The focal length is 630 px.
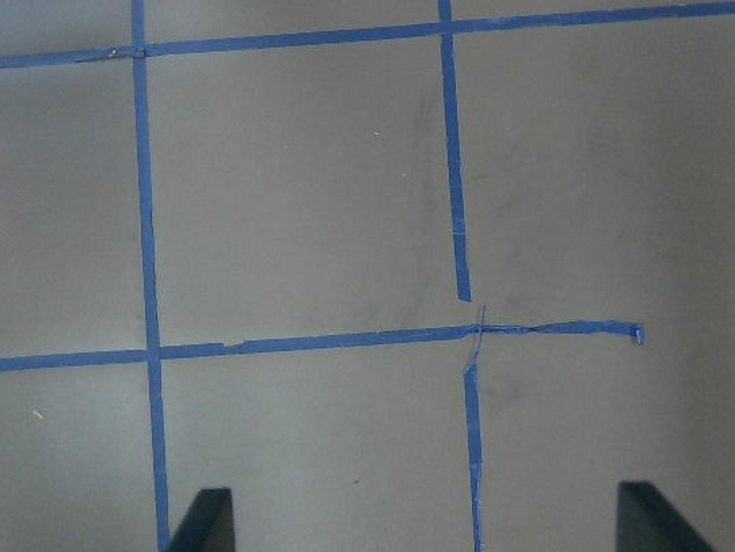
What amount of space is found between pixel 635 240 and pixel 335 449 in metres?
0.282

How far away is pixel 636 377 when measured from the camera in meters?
0.482

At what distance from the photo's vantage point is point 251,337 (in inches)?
19.31

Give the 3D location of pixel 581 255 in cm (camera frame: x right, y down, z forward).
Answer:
(16.5, -1.6, 48.5)

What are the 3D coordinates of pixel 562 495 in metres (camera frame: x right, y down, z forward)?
(0.149, 0.168, 0.481)

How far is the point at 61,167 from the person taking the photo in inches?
19.57

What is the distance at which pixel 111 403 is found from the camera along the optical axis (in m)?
0.492

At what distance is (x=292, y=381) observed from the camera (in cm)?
48.9

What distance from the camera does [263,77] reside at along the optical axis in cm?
49.5

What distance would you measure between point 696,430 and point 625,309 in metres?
0.107

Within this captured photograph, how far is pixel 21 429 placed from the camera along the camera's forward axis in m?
0.493

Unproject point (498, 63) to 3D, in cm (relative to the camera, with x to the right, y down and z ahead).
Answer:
(10.2, -16.6, 49.0)

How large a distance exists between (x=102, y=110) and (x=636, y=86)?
419 mm

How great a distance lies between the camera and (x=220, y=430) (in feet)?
1.606

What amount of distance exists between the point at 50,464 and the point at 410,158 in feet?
1.207

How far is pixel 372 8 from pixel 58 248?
12.21 inches

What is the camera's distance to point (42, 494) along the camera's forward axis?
1.612 ft

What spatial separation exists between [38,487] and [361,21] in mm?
443
